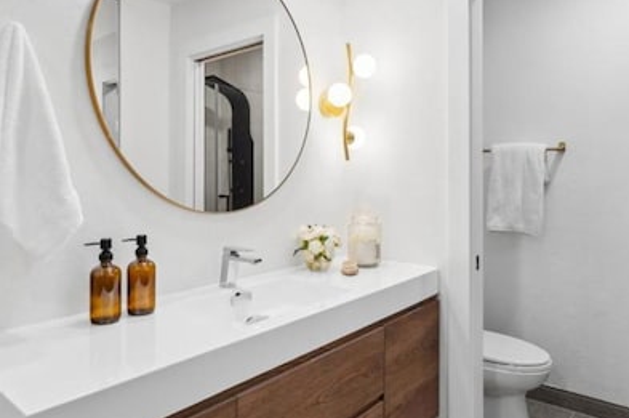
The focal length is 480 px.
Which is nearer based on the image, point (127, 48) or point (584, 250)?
point (127, 48)

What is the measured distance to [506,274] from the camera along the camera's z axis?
9.20ft

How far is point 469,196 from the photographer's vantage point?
1887 millimetres

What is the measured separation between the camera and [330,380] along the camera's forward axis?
1.42 metres

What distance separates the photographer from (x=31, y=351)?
3.62 feet

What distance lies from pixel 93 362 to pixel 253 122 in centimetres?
106

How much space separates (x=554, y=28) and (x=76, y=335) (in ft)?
8.63

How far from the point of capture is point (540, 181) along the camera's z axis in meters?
2.57

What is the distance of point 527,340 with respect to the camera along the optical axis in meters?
2.73

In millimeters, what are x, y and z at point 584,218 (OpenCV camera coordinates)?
(1407, 46, 2504)

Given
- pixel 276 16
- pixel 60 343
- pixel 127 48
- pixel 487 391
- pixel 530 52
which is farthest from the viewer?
pixel 530 52

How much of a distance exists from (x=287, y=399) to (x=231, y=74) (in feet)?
3.63

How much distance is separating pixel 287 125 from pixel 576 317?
1.85 metres

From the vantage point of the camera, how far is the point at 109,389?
906mm

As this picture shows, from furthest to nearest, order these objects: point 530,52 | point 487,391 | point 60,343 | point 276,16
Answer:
point 530,52 > point 487,391 > point 276,16 > point 60,343

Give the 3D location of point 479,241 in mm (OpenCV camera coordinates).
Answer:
(671, 127, 1971)

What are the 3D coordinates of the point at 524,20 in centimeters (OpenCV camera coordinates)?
(118, -106, 265)

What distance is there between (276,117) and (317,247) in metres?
0.54

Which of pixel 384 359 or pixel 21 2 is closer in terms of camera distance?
pixel 21 2

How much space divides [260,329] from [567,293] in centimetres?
203

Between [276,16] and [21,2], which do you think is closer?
[21,2]

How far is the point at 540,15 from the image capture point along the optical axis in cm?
258

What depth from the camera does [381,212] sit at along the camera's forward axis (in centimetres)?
216
